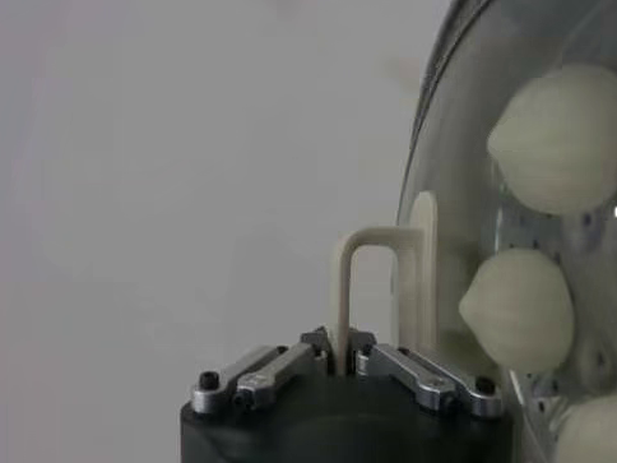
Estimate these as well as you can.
camera to pixel (80,319) distance pls
Give it in millimetres.
Answer:
469 millimeters
camera to pixel (219,31) distance pls
Give it in millimetres.
Answer:
590 millimeters
camera to pixel (287,293) distance pls
Give it in millimetres.
Answer:
489 millimeters
camera to pixel (137,359) distance pls
Give it in millimetres.
Answer:
461 millimeters
camera to pixel (515,278) distance pls
Give it in millimetres.
Answer:
258 millimeters
camera to pixel (74,300) distance pls
Give it in millimetres.
Answer:
474 millimeters
the depth at pixel (295,306), in millimetres?
Answer:
485 millimeters
